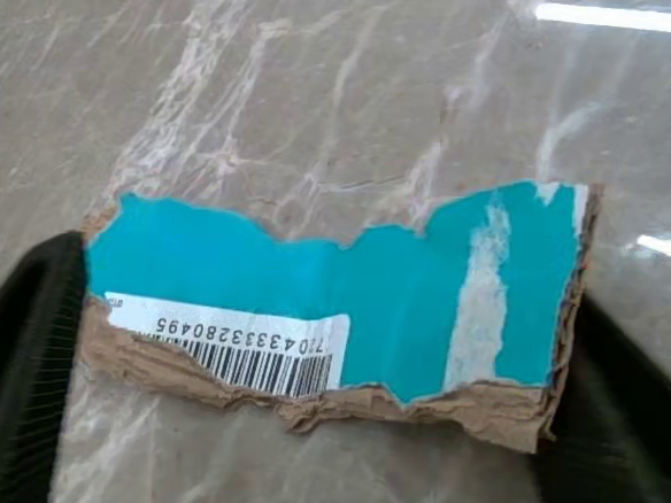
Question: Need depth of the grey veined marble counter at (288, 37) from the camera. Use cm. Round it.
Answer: Estimated at 21 cm.

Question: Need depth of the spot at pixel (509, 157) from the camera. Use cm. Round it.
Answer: Estimated at 16 cm.

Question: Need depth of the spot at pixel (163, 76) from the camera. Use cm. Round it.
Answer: Estimated at 23 cm.

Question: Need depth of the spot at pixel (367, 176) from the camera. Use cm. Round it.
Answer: Estimated at 17 cm.

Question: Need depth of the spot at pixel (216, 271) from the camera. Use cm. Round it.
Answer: Estimated at 17 cm.

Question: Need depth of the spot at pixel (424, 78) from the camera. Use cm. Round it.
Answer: Estimated at 18 cm.

